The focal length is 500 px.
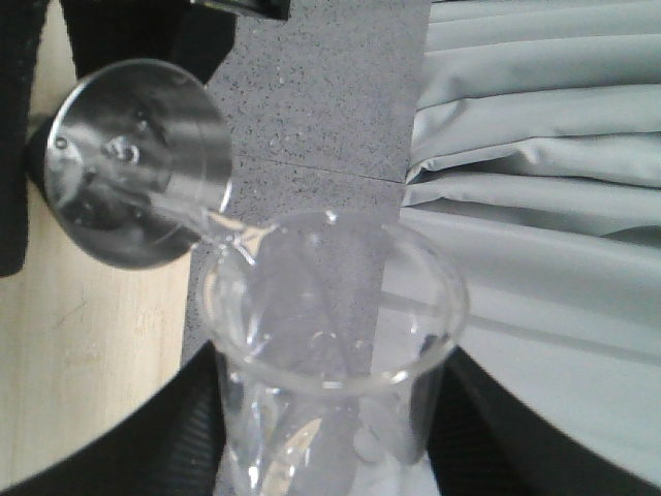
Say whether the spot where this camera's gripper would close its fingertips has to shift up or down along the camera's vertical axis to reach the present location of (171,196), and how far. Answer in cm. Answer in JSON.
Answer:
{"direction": "up", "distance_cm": 4.2}

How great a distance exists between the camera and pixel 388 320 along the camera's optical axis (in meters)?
0.13

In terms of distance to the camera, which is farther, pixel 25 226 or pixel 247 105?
pixel 247 105

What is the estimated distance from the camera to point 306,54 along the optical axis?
397 millimetres

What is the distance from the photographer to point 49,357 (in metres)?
0.24

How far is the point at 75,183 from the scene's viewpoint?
104mm

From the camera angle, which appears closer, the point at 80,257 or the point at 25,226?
the point at 25,226

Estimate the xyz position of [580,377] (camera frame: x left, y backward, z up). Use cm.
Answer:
(-25.6, -53.0, -14.6)

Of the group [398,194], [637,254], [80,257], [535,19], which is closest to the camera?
[80,257]

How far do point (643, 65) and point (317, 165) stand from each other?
0.30 metres

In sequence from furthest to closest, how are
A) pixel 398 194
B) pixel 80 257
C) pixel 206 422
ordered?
pixel 398 194, pixel 80 257, pixel 206 422

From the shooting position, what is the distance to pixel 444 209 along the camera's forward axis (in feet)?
1.87

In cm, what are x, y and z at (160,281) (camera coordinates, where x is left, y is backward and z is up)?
(10.1, -29.4, -2.6)

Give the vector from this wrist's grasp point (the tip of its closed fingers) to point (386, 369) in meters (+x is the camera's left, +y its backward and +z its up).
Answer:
(-0.013, -0.016, -0.003)

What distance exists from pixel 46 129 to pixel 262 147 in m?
0.28

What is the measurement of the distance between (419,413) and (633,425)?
494 millimetres

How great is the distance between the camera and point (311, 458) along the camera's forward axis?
12.1 cm

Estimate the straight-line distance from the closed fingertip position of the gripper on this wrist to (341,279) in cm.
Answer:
2.2

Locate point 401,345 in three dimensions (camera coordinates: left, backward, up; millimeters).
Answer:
(-17, -133, -28)

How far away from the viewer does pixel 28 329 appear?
0.23 metres

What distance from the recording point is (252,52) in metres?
0.35

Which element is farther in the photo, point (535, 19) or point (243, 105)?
point (535, 19)

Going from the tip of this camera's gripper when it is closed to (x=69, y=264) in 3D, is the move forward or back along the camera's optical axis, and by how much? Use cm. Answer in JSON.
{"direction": "forward", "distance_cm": 12.9}

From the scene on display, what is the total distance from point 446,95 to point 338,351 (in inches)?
19.42

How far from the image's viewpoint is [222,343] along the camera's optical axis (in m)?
0.11

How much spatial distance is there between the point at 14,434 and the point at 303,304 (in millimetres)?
194

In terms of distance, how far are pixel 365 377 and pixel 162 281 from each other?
226 millimetres
